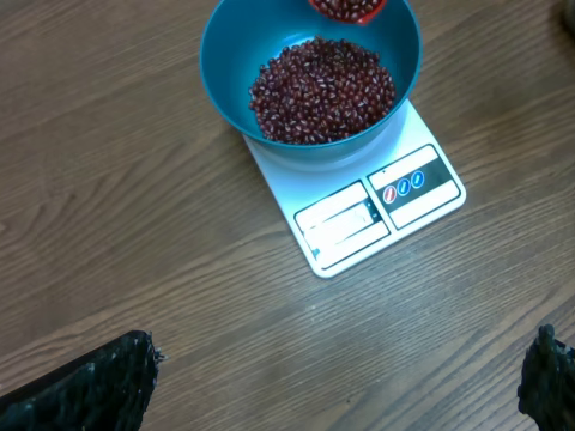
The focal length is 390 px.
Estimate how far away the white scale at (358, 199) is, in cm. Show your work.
True size ~ 15.1 cm
Edge pixels: (282, 209), (430, 133)
Size in pixels = sqrt((430 - 282)**2 + (209 - 133)**2) = 166 px
Distance from the camera = focal length * true size / size in pixels = 390 * 15.1 / 166 = 35.5 cm
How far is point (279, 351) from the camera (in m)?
0.330
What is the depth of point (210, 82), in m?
0.291
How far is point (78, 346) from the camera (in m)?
0.337
